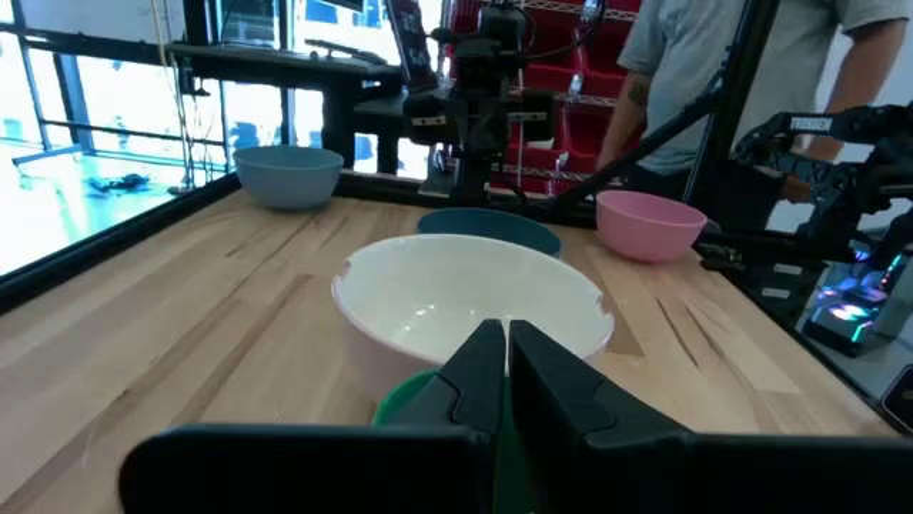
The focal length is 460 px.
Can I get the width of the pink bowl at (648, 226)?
13.1 centimeters.

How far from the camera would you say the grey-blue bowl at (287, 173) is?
60.8 centimeters.

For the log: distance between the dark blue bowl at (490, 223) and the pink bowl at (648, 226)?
20.8 centimeters.

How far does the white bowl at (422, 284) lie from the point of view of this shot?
37.3 centimeters.

